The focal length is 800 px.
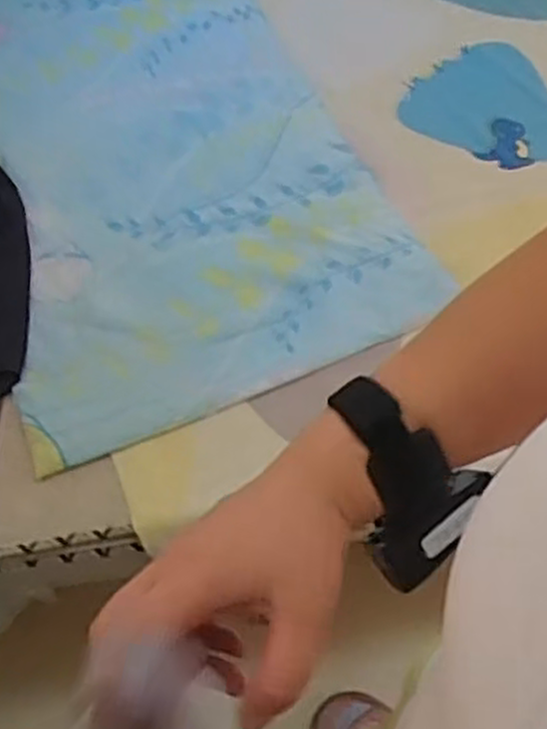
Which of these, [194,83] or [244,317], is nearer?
[244,317]

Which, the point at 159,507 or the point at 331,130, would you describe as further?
the point at 331,130

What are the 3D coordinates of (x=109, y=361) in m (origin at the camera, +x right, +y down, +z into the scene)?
(-0.201, -0.005, 0.980)

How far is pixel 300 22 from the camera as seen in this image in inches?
52.38

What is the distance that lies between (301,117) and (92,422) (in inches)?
21.78

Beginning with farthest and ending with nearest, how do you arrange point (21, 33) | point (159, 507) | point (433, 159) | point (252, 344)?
point (21, 33)
point (433, 159)
point (252, 344)
point (159, 507)

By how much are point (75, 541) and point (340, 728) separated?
52.3 cm

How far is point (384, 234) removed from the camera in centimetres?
106.7

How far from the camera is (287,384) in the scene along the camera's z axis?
967 mm

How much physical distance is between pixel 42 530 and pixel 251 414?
10.26 inches

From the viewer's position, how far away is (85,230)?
1071mm

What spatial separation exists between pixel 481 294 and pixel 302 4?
1.096 meters

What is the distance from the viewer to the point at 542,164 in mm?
1153

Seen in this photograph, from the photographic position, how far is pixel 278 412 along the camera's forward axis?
3.081ft

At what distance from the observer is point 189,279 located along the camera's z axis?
3.436 ft

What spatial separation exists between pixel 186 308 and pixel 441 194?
397 millimetres

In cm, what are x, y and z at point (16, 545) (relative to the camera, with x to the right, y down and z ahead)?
(-27.5, 19.3, 87.2)

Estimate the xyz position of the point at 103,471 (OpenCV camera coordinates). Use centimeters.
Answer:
(-19.2, 12.0, 91.3)

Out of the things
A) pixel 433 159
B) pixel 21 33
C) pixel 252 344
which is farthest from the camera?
pixel 21 33

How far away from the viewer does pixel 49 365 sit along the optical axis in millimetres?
981

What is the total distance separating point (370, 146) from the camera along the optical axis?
113.6cm

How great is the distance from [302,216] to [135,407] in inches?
14.02

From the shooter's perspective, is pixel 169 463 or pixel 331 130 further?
pixel 331 130
